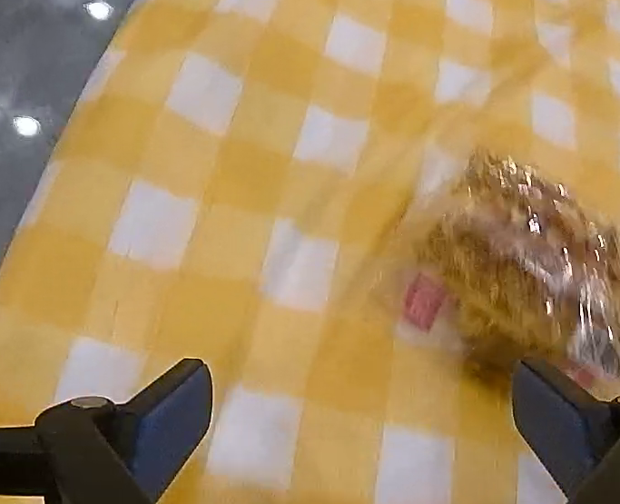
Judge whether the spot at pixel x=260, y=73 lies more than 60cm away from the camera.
no
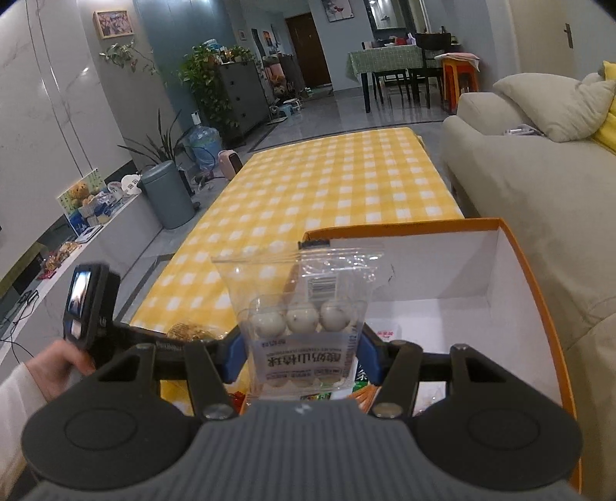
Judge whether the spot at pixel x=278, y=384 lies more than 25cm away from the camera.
no
